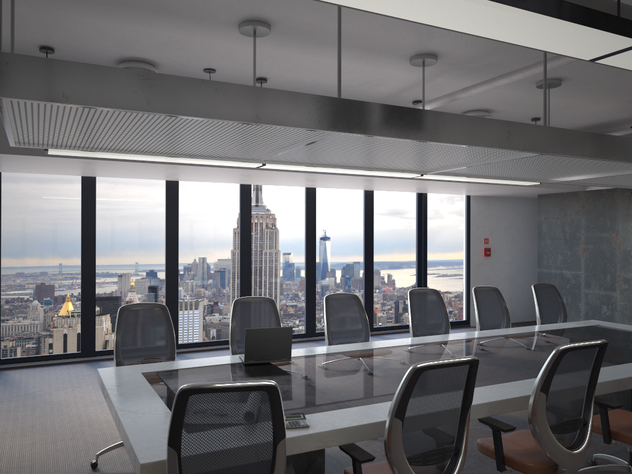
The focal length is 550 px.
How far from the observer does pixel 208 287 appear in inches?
330

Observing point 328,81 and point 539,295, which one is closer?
point 328,81

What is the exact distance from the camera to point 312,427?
9.11 feet

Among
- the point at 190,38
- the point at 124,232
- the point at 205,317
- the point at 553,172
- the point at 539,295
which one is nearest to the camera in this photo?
the point at 190,38

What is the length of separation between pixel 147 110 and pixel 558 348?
2404 millimetres

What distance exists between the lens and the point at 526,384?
3596 millimetres

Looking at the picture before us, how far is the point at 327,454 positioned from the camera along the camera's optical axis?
14.2ft

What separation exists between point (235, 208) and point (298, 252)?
1.30m

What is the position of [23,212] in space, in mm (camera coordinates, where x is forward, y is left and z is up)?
(7248, 3878, 331)

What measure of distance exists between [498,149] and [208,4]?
7.31ft

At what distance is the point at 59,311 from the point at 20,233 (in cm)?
117

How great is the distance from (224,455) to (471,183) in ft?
22.3

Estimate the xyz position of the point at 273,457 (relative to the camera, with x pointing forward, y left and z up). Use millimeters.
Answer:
(2260, 175, -911)

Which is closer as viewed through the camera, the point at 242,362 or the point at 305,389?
the point at 305,389

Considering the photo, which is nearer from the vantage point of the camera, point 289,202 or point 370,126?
point 370,126

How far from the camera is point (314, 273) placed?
919cm

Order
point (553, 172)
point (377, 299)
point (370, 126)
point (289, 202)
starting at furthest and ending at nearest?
point (377, 299) → point (289, 202) → point (553, 172) → point (370, 126)

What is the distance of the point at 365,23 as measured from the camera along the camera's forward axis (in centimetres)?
417

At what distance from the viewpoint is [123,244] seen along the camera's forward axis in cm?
782

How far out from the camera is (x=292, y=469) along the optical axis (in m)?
2.52

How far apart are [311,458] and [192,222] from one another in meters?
5.45

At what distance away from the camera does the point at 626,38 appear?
6.78 ft

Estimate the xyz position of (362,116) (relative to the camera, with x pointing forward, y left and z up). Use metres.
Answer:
(3.09, -0.26, 0.68)
